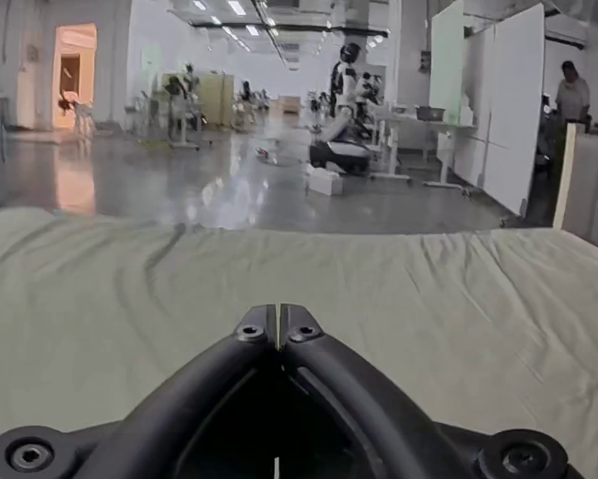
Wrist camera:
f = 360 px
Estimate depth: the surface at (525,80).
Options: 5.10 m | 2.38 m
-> 2.38 m
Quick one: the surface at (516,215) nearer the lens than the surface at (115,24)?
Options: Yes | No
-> Yes
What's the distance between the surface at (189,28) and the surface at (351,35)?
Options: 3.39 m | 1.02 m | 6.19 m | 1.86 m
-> 3.39 m
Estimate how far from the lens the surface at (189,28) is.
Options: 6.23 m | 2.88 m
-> 6.23 m
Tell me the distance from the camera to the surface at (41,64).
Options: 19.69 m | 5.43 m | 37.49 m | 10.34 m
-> 5.43 m
